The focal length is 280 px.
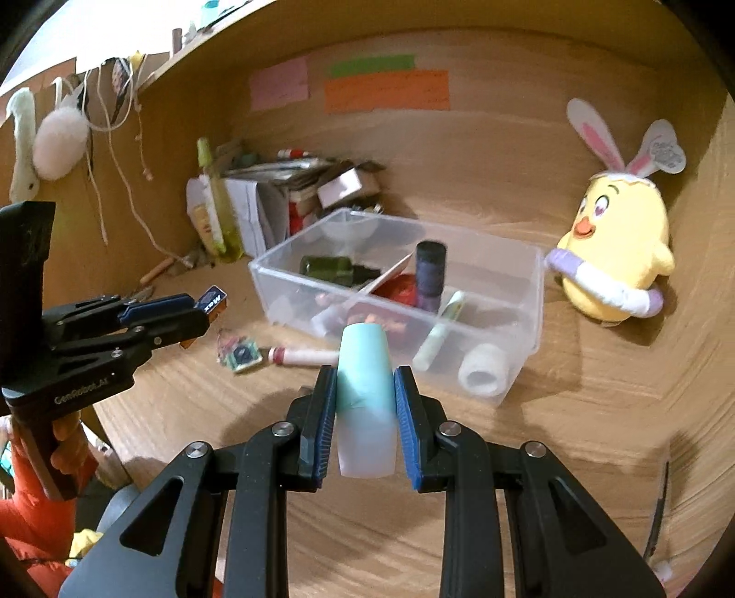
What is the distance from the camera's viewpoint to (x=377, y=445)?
103 mm

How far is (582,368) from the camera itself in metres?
0.213

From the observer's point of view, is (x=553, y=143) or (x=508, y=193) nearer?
(x=553, y=143)

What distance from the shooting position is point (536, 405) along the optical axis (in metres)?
0.195

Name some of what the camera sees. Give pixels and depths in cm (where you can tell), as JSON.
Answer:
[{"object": "bin", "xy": [524, 318]}, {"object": "mint tube", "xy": [365, 391], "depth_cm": 11.1}]

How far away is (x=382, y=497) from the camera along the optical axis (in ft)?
0.513

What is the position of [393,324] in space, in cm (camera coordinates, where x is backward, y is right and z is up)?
(-20.6, 2.3, -1.4)

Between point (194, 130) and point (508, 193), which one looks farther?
point (194, 130)

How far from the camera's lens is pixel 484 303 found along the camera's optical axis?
307 mm

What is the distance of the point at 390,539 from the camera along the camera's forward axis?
131 mm

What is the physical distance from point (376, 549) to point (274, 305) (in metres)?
0.239

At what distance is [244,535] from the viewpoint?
3.9 cm

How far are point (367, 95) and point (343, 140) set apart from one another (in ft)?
0.302

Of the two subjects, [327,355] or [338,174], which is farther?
[338,174]

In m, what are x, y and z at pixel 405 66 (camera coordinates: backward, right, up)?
(-0.301, 0.062, 0.346)

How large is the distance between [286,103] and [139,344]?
0.491 meters

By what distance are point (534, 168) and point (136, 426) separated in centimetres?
57.1

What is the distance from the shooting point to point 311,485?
62 mm
